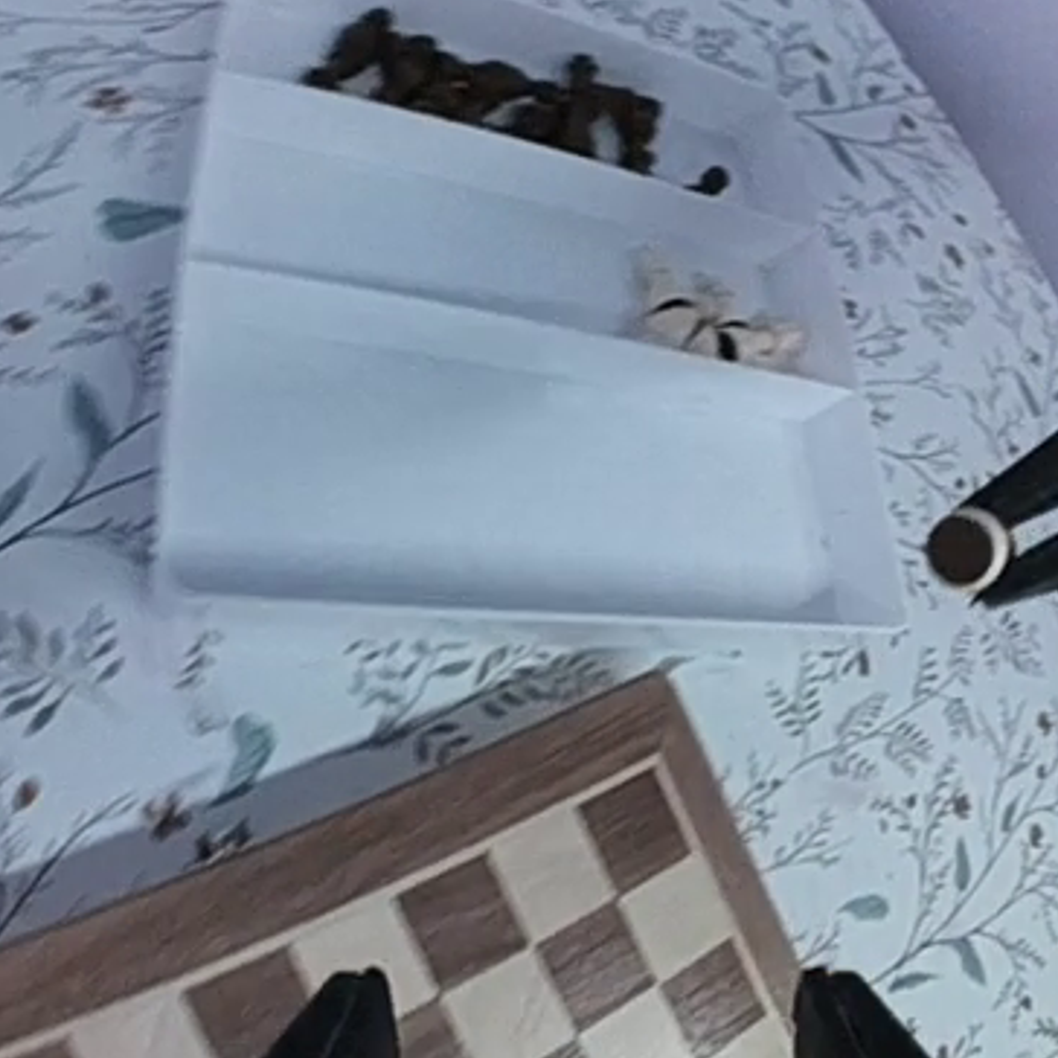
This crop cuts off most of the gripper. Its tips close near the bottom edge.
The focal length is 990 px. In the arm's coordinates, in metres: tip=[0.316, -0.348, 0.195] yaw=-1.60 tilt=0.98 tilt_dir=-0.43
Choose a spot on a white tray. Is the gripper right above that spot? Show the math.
White tray: at (379, 454)
Where the gripper would land: (271, 957)
Gap right in the picture ~ 0.024 m
Gap up in the picture ~ 0.155 m
Picture right, in the arm's axes = (cos(yaw), sin(yaw)) = (cos(-1.60), sin(-1.60)) = (-0.029, -1.000)
Picture up, in the arm's axes = (-sin(yaw), cos(yaw)) = (1.000, -0.029)
Move = gap right * picture right + gap up * picture up = 0.024 * (-0.029, -1.000) + 0.155 * (1.000, -0.029) = (0.154, -0.028) m
Goal = tip + move = (0.316, -0.348) + (0.154, -0.028) = (0.470, -0.376) m
Distance to move = sqrt(0.154**2 + (-0.028)**2) = 0.157 m
Lined up (within 0.02 m)? 0.157 >= 0.02, so no
